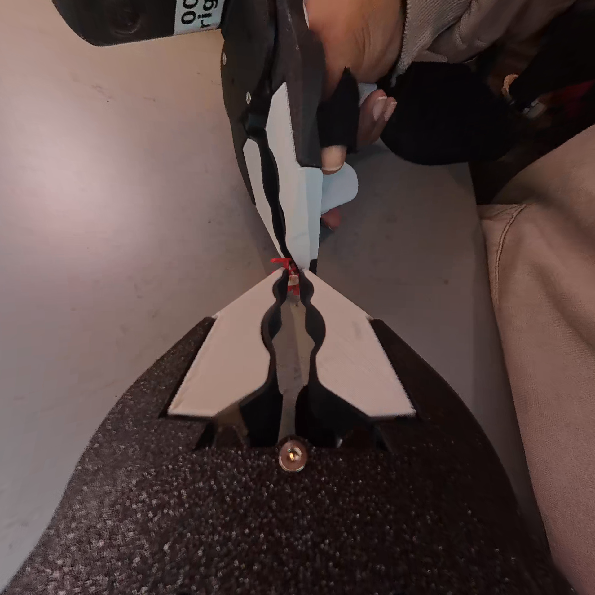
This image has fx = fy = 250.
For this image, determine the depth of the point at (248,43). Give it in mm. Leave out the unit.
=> 135
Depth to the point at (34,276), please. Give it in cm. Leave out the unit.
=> 15.0
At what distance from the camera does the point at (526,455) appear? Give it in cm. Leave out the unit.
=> 16.2
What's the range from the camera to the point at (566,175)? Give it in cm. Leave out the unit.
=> 18.2
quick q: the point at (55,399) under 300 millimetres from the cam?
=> Yes
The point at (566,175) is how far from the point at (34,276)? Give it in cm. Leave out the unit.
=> 36.4
